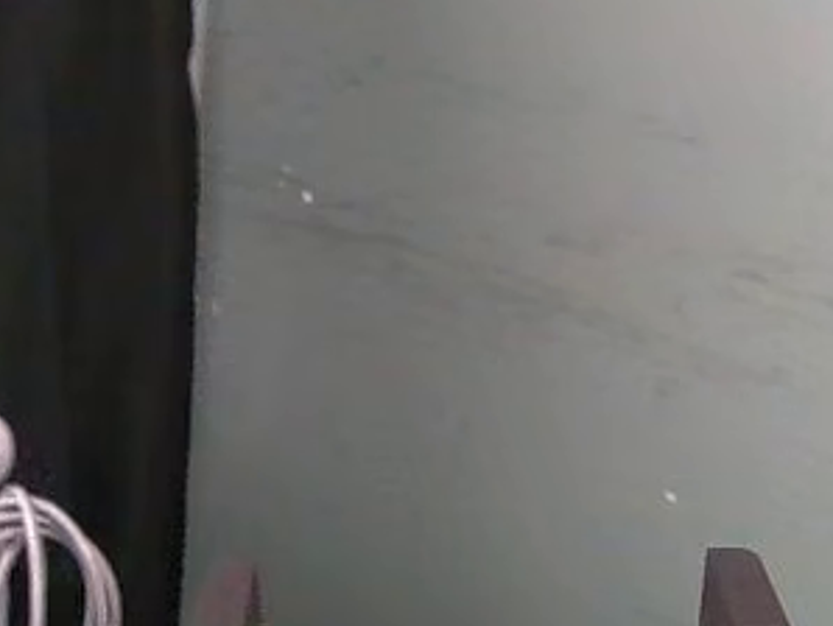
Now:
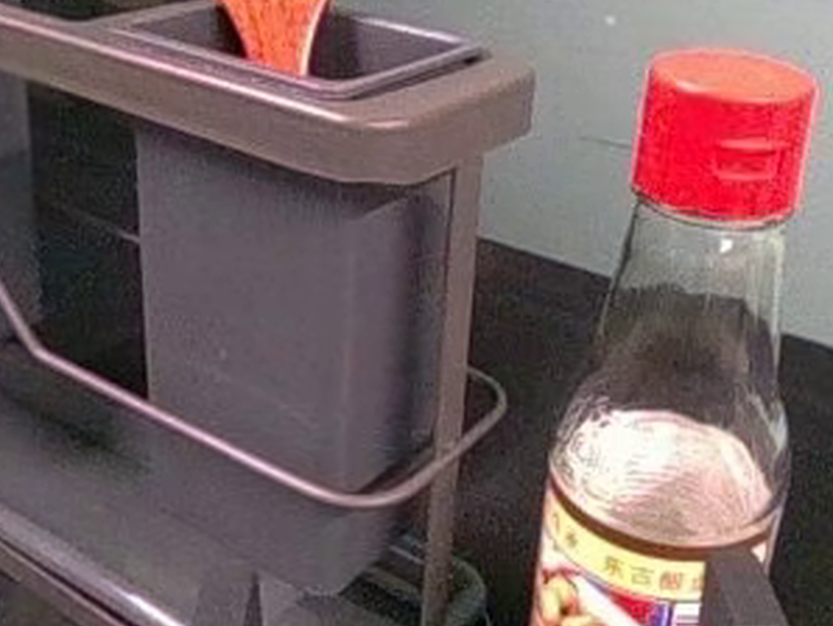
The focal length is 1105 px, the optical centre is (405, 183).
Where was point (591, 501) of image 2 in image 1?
out of view
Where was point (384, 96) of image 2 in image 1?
out of view
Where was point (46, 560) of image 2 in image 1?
out of view
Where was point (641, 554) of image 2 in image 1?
out of view
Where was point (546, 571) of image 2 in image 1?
out of view
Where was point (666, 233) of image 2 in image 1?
out of view
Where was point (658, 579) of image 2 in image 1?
out of view
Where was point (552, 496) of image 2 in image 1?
out of view
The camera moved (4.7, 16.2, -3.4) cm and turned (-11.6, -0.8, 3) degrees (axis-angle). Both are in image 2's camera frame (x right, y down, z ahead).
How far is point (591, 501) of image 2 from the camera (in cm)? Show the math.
Match in image 1: out of view, so can't triangulate
Depth by eye: about 21.4 cm
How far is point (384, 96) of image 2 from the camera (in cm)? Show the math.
Match in image 1: out of view, so can't triangulate
Depth by eye: about 20.1 cm
